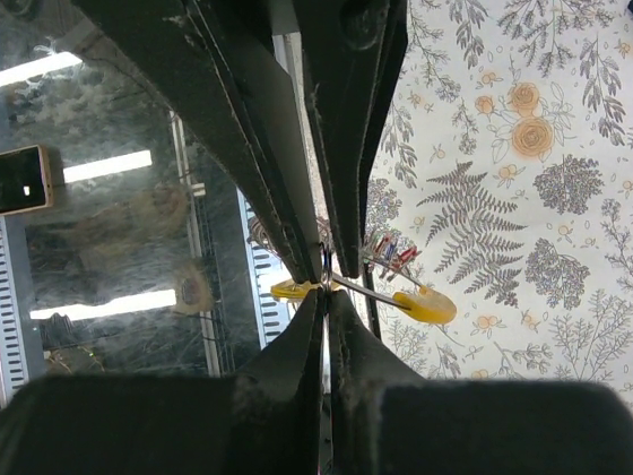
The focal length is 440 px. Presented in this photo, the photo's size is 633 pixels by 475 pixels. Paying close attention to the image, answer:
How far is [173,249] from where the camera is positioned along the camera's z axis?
535 millimetres

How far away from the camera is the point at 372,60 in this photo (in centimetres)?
8.5

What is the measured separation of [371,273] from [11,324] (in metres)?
0.486

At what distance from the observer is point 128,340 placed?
0.555m

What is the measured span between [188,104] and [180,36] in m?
0.015

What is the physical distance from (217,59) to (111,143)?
1.730 ft

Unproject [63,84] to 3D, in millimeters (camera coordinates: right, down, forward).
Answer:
(-321, -195, 568)

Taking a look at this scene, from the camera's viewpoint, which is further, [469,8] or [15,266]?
[15,266]

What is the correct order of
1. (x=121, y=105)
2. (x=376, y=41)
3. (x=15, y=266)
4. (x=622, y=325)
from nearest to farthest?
(x=376, y=41) < (x=622, y=325) < (x=121, y=105) < (x=15, y=266)

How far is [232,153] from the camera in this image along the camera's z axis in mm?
103

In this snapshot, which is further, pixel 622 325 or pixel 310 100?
pixel 622 325

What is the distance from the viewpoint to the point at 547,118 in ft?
1.411

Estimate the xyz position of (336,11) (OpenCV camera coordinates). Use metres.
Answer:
(0.003, -0.039, 0.077)

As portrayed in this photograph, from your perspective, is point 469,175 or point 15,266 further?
point 15,266

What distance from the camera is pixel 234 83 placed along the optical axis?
91 millimetres

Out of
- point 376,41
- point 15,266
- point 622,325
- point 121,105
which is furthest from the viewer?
point 15,266

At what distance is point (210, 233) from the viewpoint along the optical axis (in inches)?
20.58

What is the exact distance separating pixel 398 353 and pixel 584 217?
0.233m

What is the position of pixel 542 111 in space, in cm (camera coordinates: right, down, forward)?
(22.5, -12.6, 43.1)

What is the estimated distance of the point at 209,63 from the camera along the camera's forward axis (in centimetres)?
8.7

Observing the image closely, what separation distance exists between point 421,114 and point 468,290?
189 millimetres

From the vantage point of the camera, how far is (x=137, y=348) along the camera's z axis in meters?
0.553

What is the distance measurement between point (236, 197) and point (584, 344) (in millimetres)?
399
